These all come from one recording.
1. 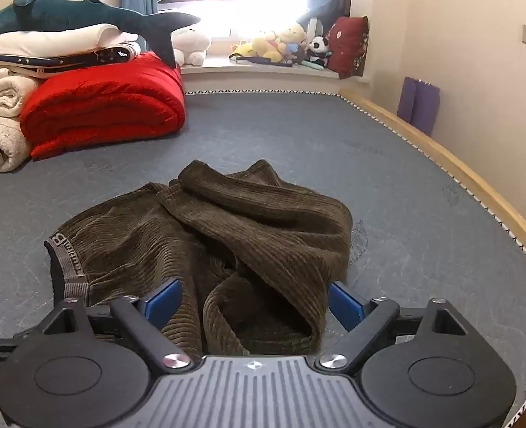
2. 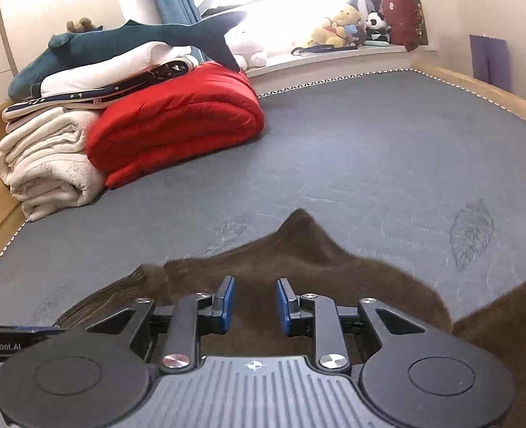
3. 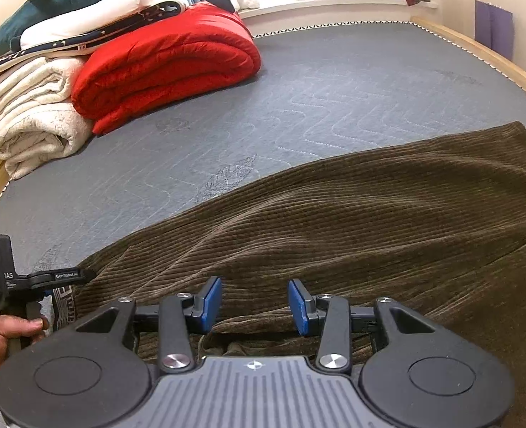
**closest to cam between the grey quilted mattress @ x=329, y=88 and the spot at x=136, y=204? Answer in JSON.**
{"value": "spot at x=136, y=204"}

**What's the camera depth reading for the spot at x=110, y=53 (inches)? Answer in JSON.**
{"value_in": 22.1}

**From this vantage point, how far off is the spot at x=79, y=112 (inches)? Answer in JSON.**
{"value_in": 26.1}

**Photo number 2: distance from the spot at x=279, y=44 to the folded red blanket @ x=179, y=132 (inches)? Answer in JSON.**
{"value_in": 40.3}

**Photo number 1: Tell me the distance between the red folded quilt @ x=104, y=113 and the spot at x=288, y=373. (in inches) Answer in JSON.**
{"value_in": 35.4}

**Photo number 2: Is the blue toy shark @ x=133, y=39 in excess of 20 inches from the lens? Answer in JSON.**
{"value": true}

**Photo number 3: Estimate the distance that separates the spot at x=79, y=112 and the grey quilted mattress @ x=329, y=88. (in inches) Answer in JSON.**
{"value_in": 29.3}

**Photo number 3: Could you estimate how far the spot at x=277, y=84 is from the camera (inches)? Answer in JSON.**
{"value_in": 25.0}

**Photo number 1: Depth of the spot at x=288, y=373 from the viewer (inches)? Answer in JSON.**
{"value_in": 2.1}

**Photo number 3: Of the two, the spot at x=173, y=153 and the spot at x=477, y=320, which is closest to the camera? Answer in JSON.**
{"value": "spot at x=477, y=320"}

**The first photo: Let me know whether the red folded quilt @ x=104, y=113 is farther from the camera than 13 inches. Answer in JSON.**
{"value": true}

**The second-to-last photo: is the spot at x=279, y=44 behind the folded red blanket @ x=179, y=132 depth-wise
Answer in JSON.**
{"value": true}

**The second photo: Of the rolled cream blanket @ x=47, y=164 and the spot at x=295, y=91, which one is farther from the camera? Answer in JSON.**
{"value": "spot at x=295, y=91"}

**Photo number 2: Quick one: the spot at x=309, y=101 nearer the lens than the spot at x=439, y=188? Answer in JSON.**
{"value": false}

